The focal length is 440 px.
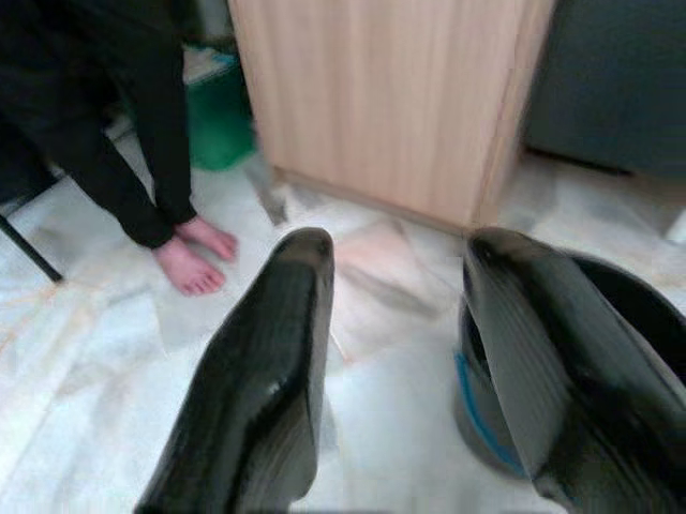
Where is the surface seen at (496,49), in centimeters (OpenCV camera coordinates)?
(23.0, -29.5, 63.4)

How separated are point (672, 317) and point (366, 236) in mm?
599

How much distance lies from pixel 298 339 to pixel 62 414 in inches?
36.05

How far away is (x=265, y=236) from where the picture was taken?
1.025 metres

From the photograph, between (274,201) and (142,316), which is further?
(274,201)

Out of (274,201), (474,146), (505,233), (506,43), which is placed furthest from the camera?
(274,201)

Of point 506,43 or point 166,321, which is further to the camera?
point 166,321

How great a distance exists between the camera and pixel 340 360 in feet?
2.655

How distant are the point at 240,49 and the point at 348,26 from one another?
10.78 inches

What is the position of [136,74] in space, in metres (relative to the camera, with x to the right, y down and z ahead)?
(-0.374, -0.324, 0.798)

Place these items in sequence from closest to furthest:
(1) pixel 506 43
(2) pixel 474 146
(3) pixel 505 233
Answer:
(3) pixel 505 233, (1) pixel 506 43, (2) pixel 474 146

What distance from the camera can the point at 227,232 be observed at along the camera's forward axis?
104.3 cm

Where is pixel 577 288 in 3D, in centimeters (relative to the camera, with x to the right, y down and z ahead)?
(3.6, 0.6, 6.6)

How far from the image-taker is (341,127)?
890mm

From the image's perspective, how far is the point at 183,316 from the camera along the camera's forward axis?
2.926 feet

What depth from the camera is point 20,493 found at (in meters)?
0.697

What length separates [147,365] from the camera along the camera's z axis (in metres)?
0.826

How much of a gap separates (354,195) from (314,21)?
38.7 centimetres

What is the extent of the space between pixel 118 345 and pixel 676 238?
117.7 cm

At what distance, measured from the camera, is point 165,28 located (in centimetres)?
76.8

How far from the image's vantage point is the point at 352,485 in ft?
2.178

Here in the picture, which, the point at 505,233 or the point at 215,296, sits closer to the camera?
the point at 505,233

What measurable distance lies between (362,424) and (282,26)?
2.383 ft
